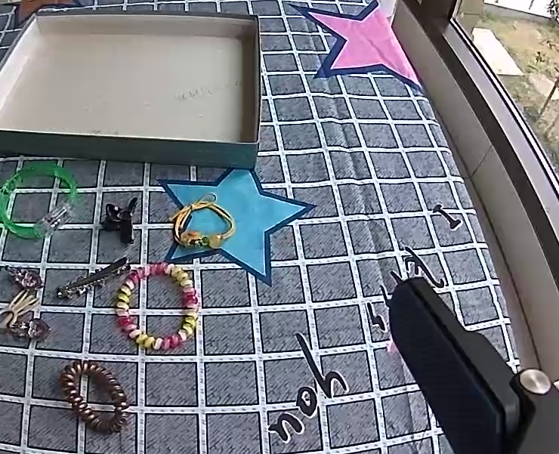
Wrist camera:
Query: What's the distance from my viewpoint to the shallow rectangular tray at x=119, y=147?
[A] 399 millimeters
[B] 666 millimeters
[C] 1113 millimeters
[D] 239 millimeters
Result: A
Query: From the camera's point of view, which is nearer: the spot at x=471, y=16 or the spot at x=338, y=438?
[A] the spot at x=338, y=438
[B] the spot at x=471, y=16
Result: A
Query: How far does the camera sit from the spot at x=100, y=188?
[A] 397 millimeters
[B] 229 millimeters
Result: A
